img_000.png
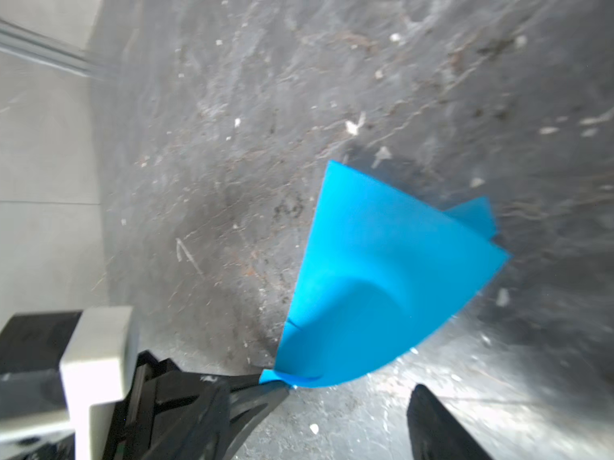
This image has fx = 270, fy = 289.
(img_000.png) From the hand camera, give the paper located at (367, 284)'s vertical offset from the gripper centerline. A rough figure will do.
Moving 2 mm up aligns it.
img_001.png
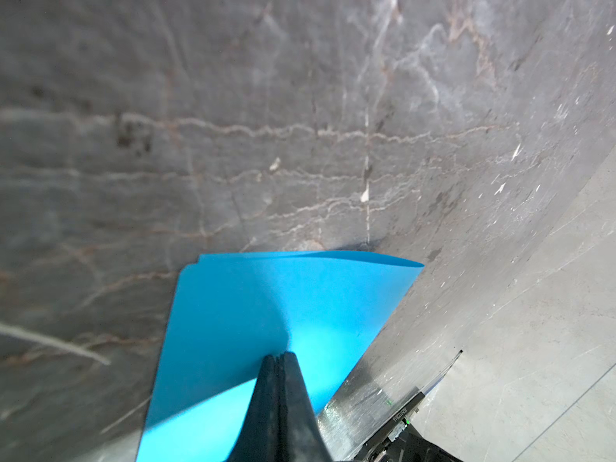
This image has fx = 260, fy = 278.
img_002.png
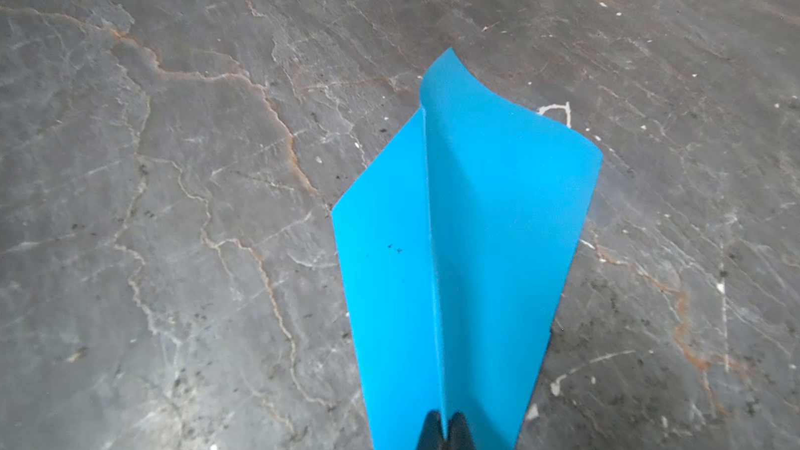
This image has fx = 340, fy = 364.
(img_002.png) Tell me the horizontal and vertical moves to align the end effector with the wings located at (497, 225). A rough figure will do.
Move 23 mm to the right and 25 mm up to align with the wings located at (497, 225).
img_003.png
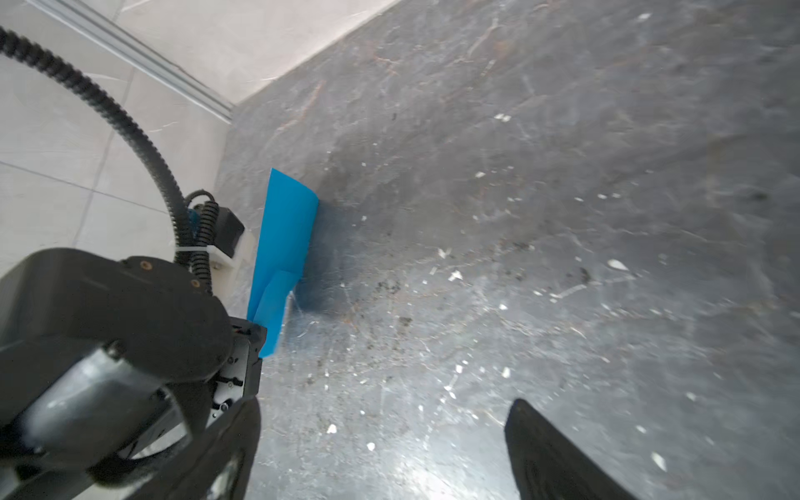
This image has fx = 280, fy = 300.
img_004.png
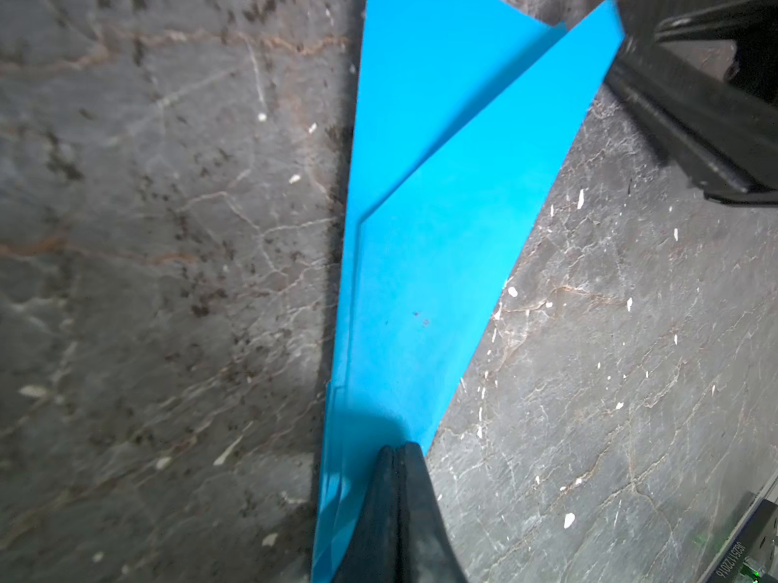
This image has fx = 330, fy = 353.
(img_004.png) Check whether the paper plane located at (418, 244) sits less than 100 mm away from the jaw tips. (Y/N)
Y
